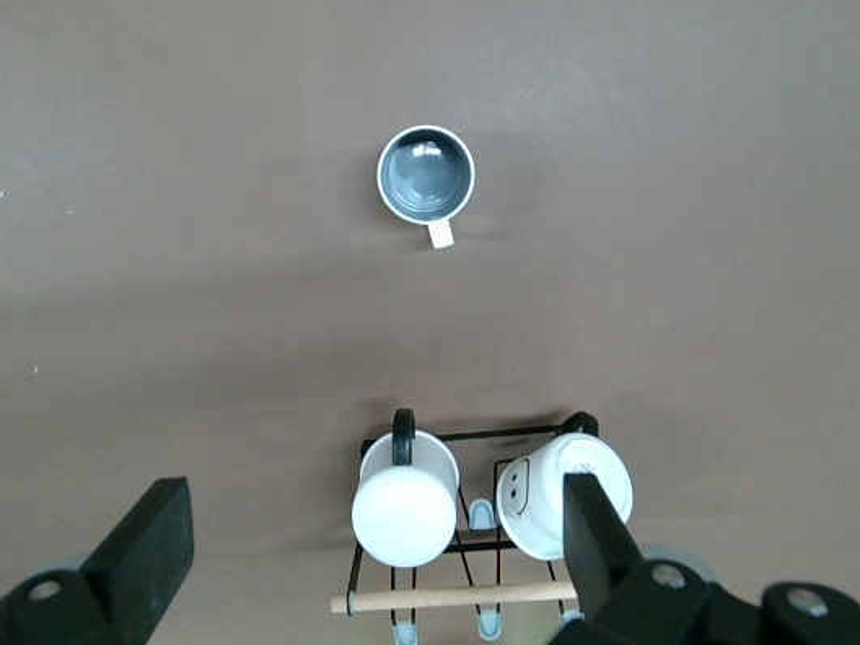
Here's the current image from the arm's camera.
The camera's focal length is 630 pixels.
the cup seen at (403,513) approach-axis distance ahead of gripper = 32.4 centimetres
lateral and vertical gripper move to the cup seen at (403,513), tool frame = right: 0.1 centimetres; down: 18.6 centimetres
